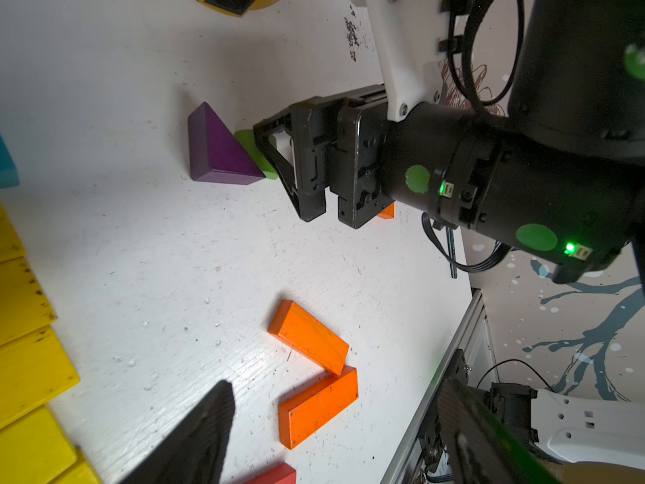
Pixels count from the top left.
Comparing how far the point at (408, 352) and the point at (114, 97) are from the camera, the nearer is the point at (114, 97).
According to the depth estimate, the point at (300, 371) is 24.8 cm from the camera.
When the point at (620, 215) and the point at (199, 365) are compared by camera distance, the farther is the point at (199, 365).
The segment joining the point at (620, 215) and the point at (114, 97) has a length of 25.1 cm.
